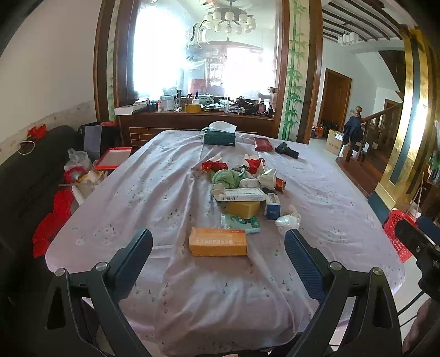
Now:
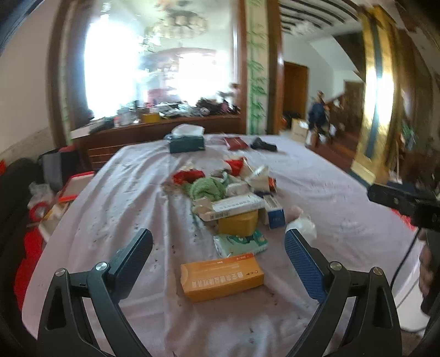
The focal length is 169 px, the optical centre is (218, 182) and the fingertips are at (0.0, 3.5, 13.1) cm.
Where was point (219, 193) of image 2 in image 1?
[234, 183]
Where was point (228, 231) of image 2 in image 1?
[233, 212]
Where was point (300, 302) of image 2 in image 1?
[268, 275]
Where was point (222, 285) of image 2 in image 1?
[216, 246]
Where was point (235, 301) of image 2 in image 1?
[223, 261]
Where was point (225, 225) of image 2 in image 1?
[231, 207]
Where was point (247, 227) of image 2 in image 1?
[247, 211]
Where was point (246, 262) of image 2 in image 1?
[238, 235]
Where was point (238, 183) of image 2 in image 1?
[251, 178]
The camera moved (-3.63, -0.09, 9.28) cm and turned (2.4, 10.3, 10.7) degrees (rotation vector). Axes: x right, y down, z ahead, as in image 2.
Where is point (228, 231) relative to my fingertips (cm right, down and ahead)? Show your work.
In image 1: (233, 212)
Lens distortion: small
With the camera's turn undone = (233, 212) rotated by (-2.4, -10.3, -10.7) degrees = (209, 219)
Parallax in x = 209 - 228 = -19 px
Pixels from centre = 209 - 218 = -9 px
Depth = (focal length * move right - pixels from centre * move ahead) / parallax = (169 * (-3.63) - (-9) * 9.28) / (-19) = (-613.47 - (-83.52)) / (-19) = -529.95 / (-19) = 27.9 cm
Right of the camera: about 1.6 cm
Down from the camera: about 8.4 cm
Offset = (right, down, depth) - fingertips = (1.6, 8.4, 27.9) - (0.0, 3.5, 13.1) = (1.6, 4.9, 14.8) cm
Is that point where the fingertips would close? no
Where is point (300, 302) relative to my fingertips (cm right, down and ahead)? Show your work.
In image 1: (268, 275)
Lens distortion: too large to triangulate
Depth by eye: about 16.5 cm
Right of the camera: about 11.0 cm
Down from the camera: about 16.2 cm
Offset = (right, down, depth) - fingertips = (11.0, 16.2, 16.5) - (0.0, 3.5, 13.1) = (11.0, 12.7, 3.4) cm
Is that point where the fingertips would close? no
